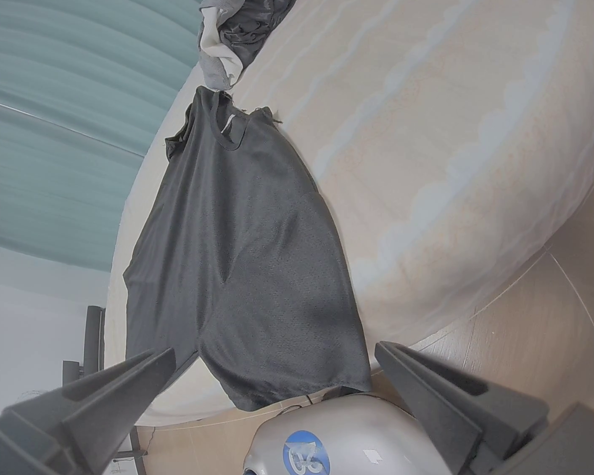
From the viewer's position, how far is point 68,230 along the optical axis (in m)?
1.45

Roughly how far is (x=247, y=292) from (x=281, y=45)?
0.35 metres

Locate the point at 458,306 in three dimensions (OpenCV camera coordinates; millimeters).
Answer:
(130, 54, 151)

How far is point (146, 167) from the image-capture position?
93.6cm

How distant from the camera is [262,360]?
0.16 meters

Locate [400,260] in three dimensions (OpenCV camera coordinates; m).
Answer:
(0.057, 0.012, 0.115)

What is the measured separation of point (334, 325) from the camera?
13.1cm

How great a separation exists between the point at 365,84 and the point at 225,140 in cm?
19.4

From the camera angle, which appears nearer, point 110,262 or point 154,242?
point 154,242

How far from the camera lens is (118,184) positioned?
1463mm

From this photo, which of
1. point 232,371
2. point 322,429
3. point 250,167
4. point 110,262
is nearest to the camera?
point 232,371

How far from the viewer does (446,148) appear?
10.2 cm

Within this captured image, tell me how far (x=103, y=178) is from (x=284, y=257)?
2.05m

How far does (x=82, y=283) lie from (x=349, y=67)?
9.757 feet

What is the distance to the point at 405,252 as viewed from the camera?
0.374 feet

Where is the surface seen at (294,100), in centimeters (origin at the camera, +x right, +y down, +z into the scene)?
(0.0, -14.0, 20.2)

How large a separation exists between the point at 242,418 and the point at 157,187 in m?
0.89

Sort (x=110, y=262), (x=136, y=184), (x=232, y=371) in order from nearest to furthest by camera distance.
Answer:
(x=232, y=371), (x=136, y=184), (x=110, y=262)

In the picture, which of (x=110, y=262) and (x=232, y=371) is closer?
(x=232, y=371)

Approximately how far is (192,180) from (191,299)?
195 mm

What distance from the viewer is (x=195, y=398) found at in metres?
0.23

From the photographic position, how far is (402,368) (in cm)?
7.1
